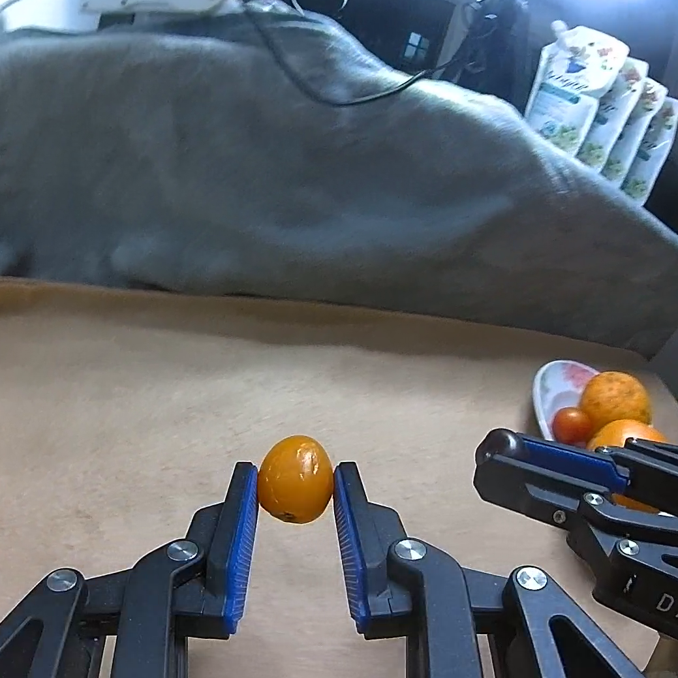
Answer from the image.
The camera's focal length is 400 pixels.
Question: If the small orange tomato seen at (295,480) were pulled directly toward the red tomato seen at (573,427), would it move to the right or left in the image?
[A] right
[B] left
Answer: A

Question: In 'from the camera, the red tomato seen at (573,427) is on the ___ of the small orange tomato seen at (295,480)', which option is correct, right or left?
[A] left
[B] right
Answer: B

Question: If the two objects were slid sideways until they lined up along the camera's line of sight, which would be blocked from view, the red tomato seen at (573,427) or the small orange tomato seen at (295,480)?
[A] the red tomato
[B] the small orange tomato
Answer: A

Question: By the rule that equal-sized things look smaller with distance, which of two equal-sized objects at these positions would seem largest, the small orange tomato seen at (295,480) or the red tomato seen at (573,427)?
[A] the small orange tomato
[B] the red tomato
Answer: A

